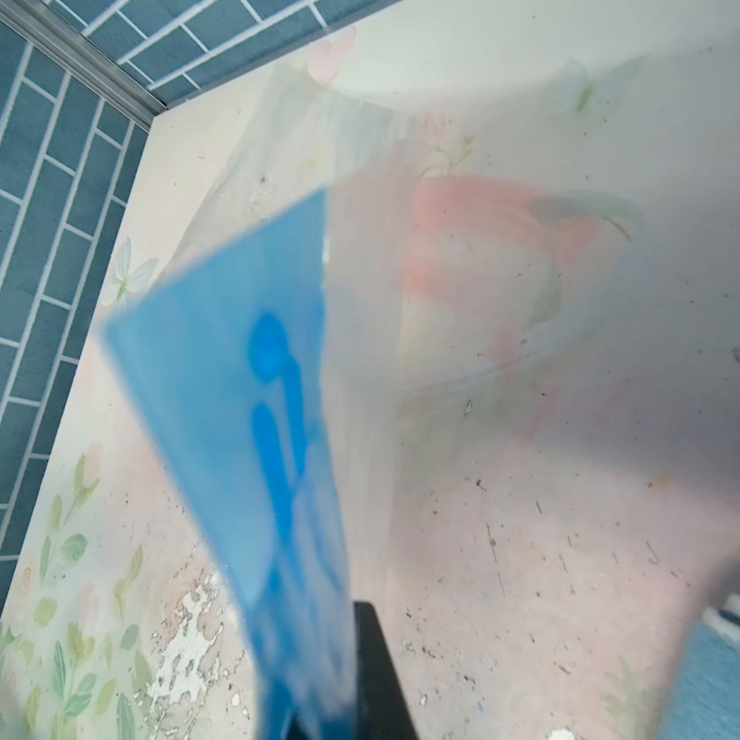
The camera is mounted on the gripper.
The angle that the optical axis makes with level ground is 54°.
